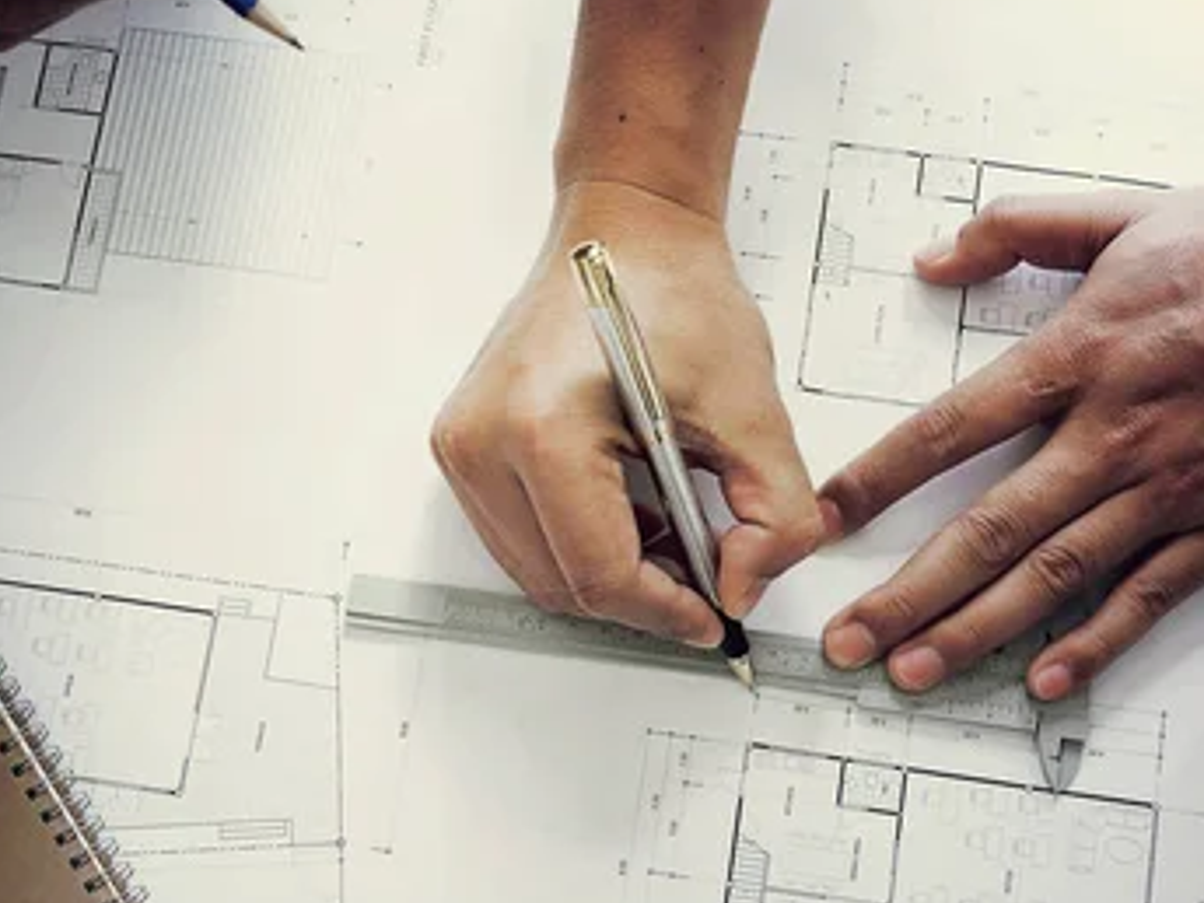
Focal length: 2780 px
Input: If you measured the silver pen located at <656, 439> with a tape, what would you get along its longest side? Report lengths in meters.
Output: 0.133 m
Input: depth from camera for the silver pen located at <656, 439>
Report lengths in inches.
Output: 30.6 in
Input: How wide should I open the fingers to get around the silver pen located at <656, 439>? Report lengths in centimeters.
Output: 1.0 cm
